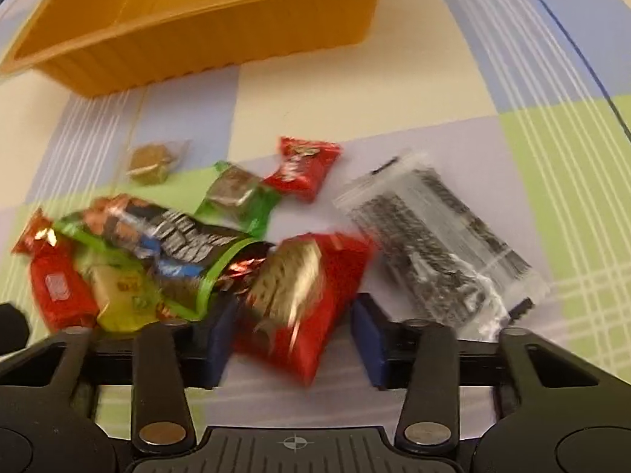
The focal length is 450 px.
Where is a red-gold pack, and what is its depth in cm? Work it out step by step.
Pixel: (295, 302)
Edges: (257, 272), (340, 315)
Apparent size = sqrt((340 - 257)**2 + (315 - 272)**2) = 93 px
Actual size ~ 3.0 cm
Depth = focal length * actual size / apparent size = 450 * 3.0 / 93 = 14.5 cm
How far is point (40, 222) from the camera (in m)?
0.227
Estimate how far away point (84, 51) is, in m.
0.257
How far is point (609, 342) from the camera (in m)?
0.142
